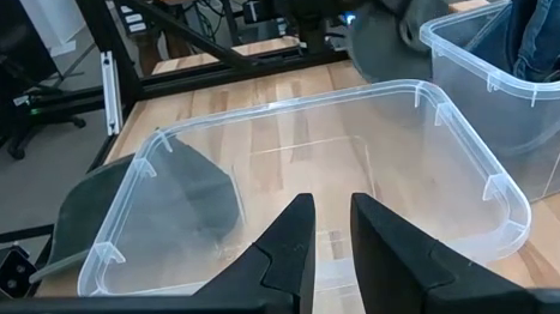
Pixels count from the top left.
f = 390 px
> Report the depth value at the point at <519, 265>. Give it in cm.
32.9 centimetres
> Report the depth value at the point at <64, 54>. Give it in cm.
370.0 centimetres
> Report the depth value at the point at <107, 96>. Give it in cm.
69.1 centimetres
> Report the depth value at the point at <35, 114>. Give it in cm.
79.1 centimetres
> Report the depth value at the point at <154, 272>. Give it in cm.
29.9 centimetres
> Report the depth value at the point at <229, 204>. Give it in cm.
40.7 centimetres
